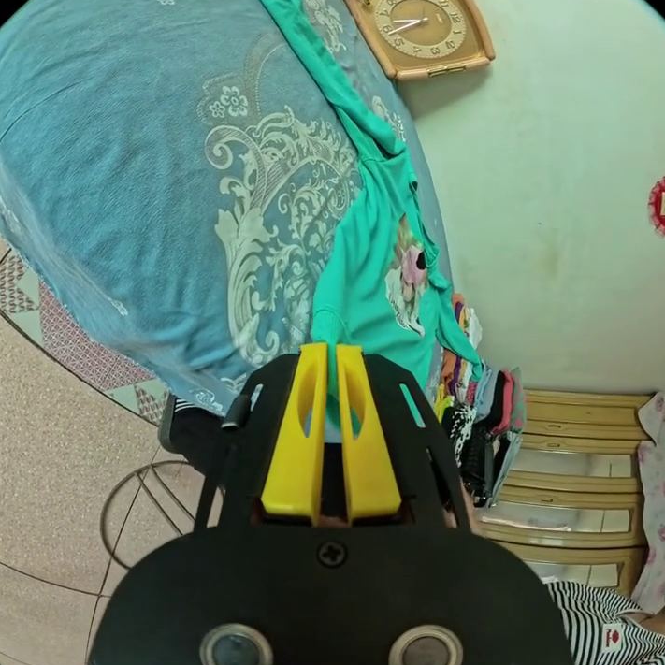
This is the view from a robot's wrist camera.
what is distance of point (163, 440) to the camera
Use centimeters. A rough figure will do. Don't use digits. Answer: sixty-nine centimetres
what is distance of point (537, 310) to the camera
Use centimeters. A rough figure will do. Don't use digits. Answer: one hundred thirty-four centimetres
what is distance of point (238, 496) to the camera
Use centimeters. A rough figure will do. Don't use digits. Answer: six centimetres
what is distance of point (187, 557) to the camera
Use centimeters. A rough figure will do. Don't use digits. Answer: four centimetres
what is distance of point (243, 296) to the camera
Use centimeters. A rough figure will do. Don't use digits. Answer: twenty-seven centimetres
what is distance of point (535, 165) to the camera
Use centimeters. A rough figure will do. Don't use digits. Answer: seventy-nine centimetres
